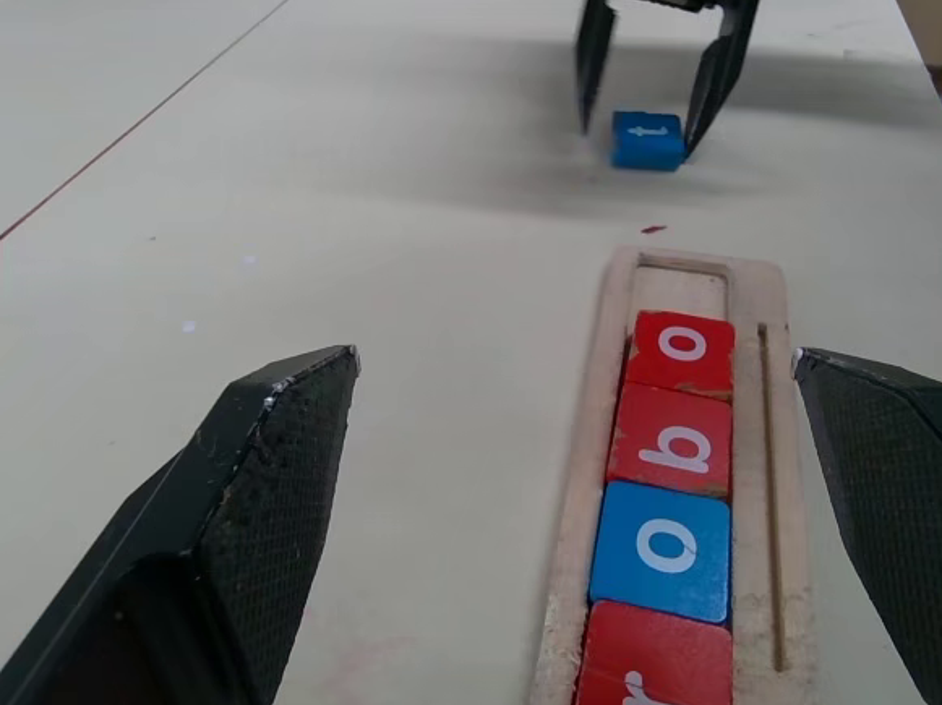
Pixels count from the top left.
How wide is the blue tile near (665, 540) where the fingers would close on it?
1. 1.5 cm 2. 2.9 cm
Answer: 2. 2.9 cm
